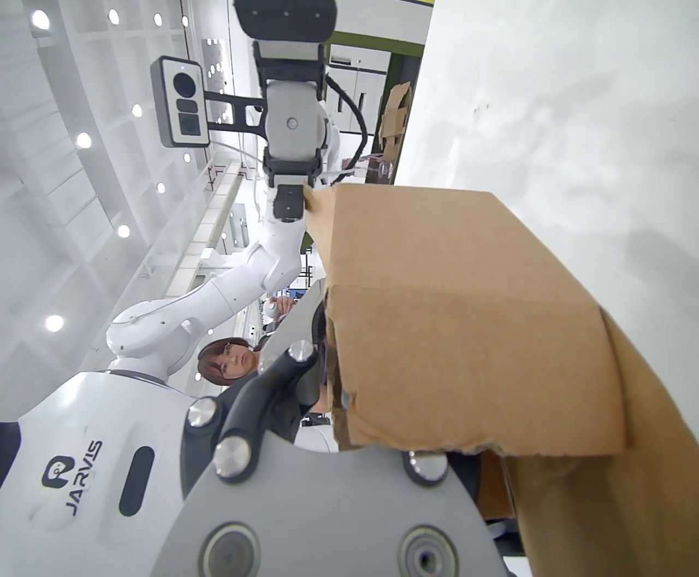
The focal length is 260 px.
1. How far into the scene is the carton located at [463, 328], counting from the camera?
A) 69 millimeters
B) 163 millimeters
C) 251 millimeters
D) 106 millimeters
A
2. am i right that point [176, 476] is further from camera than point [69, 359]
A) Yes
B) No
B
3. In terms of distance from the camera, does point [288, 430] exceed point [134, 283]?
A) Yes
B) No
B
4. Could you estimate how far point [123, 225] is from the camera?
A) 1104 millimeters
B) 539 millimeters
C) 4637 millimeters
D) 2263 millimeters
C
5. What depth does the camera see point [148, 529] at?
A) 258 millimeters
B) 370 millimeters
A
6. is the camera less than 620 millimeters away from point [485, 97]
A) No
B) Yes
B
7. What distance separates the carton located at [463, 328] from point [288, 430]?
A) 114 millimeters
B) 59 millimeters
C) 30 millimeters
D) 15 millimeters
B
